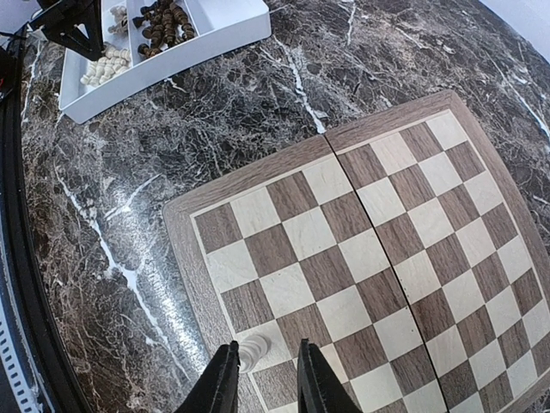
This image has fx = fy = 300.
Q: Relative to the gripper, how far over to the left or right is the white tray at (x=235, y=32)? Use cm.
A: left by 3.5 centimetres
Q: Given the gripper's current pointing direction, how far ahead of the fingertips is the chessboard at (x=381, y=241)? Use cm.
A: approximately 10.5 centimetres
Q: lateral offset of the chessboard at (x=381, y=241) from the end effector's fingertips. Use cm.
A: right by 8.0 centimetres
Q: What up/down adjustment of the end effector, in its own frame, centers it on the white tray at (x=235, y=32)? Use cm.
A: up by 13.7 centimetres
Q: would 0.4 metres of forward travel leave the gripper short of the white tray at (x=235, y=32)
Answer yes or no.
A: no
